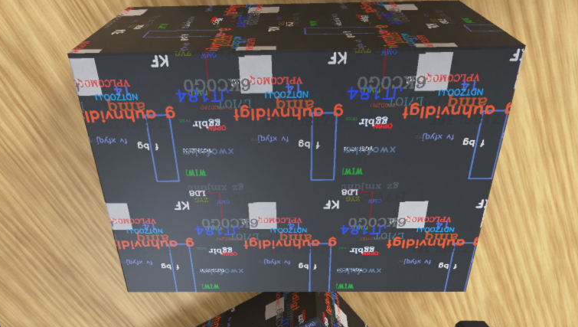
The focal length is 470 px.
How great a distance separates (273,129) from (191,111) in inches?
1.06

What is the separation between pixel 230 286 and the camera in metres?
0.19

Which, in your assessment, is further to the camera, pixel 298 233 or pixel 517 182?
pixel 517 182

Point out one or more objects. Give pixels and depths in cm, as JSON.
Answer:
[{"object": "box", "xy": [297, 142], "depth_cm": 15.5}]

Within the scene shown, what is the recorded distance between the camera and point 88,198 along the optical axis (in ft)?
0.81

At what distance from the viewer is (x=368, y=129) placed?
0.15m

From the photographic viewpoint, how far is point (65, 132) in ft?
0.74

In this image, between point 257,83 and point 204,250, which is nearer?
point 257,83

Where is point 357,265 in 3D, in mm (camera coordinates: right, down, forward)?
(27, 39, 183)

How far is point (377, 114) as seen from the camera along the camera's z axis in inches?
5.91

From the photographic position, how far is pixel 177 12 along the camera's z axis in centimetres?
18.4

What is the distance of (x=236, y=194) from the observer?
0.17 metres

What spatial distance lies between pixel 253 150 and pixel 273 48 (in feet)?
0.12

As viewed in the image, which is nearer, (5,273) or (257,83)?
(257,83)

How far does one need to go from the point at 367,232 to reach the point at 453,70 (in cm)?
6.6

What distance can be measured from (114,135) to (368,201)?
0.09m

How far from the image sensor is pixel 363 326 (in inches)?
11.28

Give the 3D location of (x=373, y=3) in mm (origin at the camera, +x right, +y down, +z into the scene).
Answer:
(34, -65, 192)
